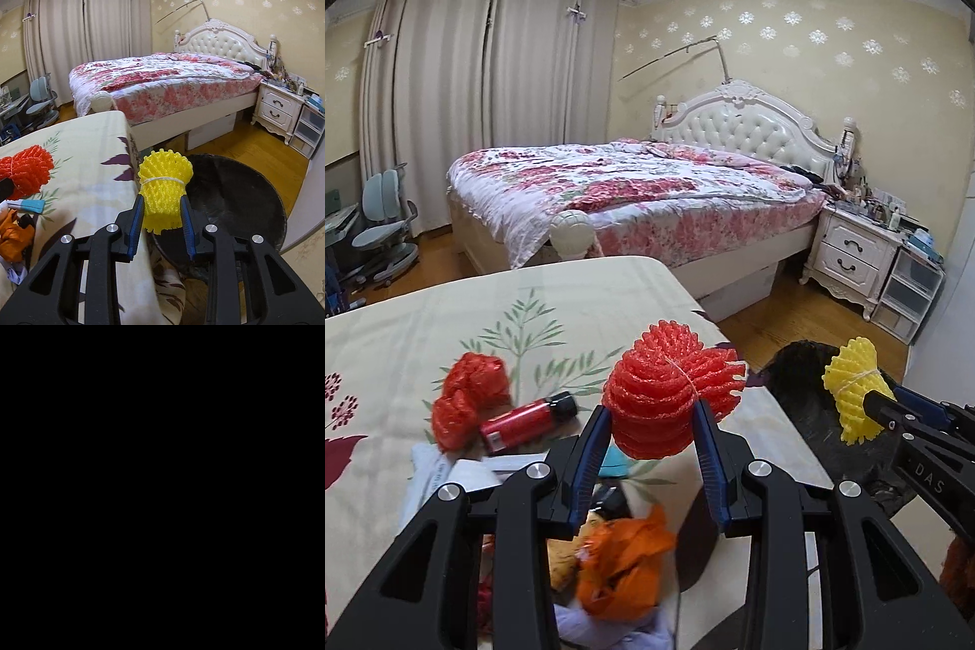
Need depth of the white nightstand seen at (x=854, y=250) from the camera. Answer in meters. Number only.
1.473
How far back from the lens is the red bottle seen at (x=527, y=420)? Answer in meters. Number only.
0.181
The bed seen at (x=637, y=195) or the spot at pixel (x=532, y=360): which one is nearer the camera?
spot at pixel (x=532, y=360)
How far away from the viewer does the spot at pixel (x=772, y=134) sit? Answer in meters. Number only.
1.848
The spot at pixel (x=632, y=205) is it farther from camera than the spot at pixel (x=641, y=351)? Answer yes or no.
yes
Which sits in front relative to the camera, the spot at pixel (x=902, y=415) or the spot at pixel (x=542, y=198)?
spot at pixel (x=902, y=415)
